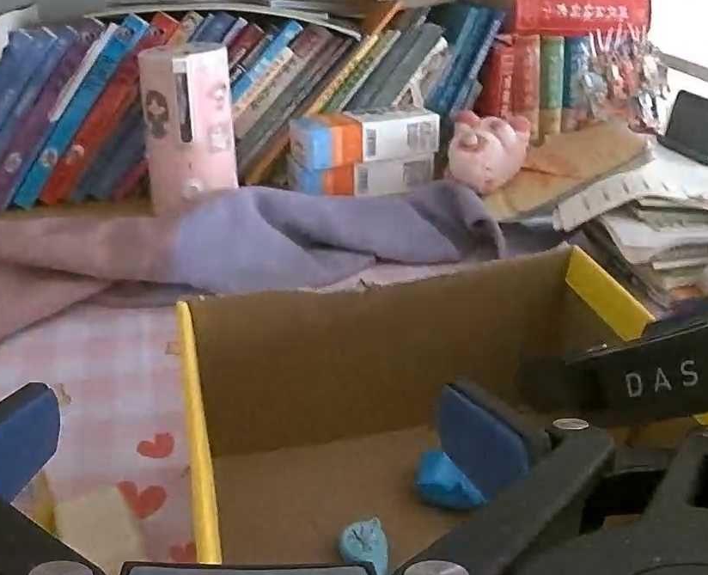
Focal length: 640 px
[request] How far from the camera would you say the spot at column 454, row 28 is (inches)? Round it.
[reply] approximately 27 inches
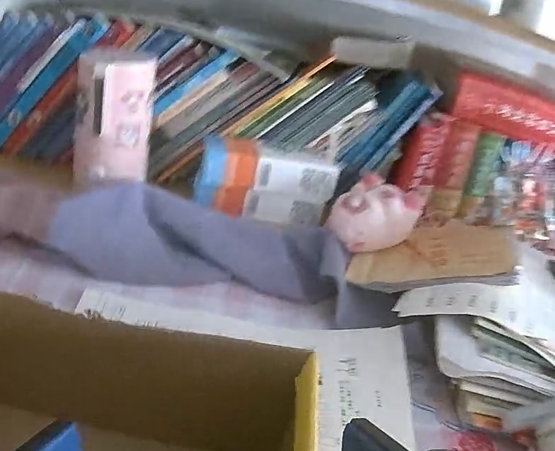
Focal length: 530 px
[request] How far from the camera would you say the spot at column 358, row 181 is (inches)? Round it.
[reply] approximately 24 inches
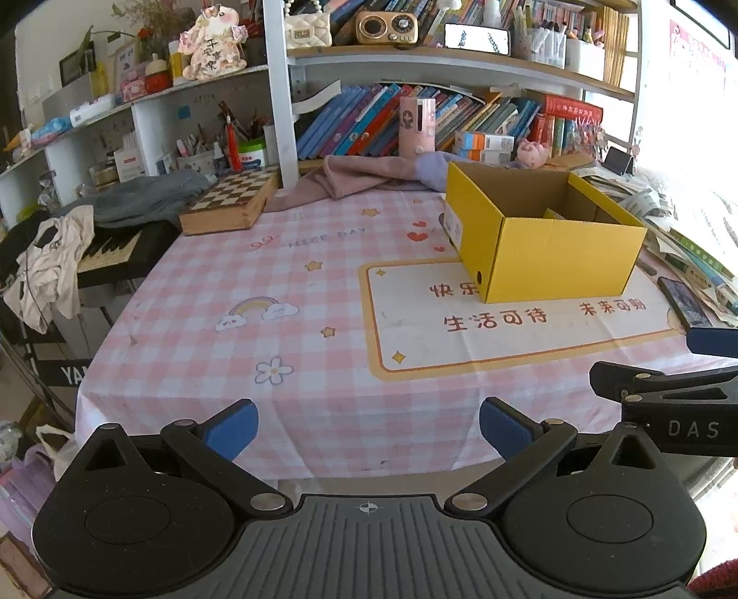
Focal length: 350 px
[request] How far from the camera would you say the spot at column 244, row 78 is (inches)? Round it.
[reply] approximately 32 inches
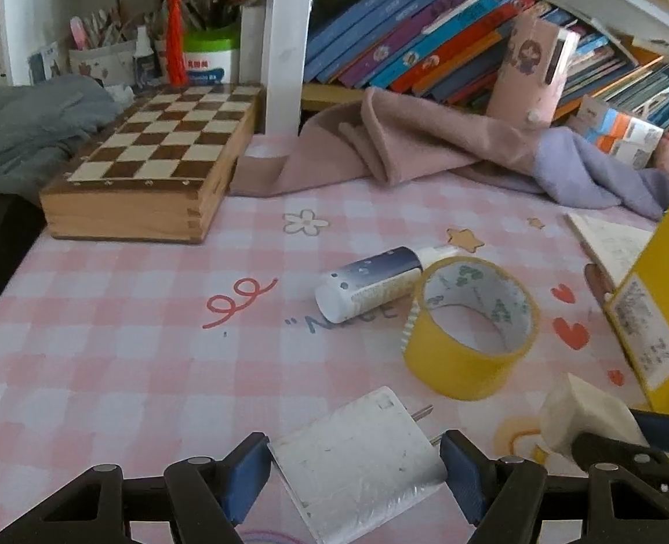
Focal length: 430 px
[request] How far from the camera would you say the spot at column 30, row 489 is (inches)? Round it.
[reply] approximately 7 inches
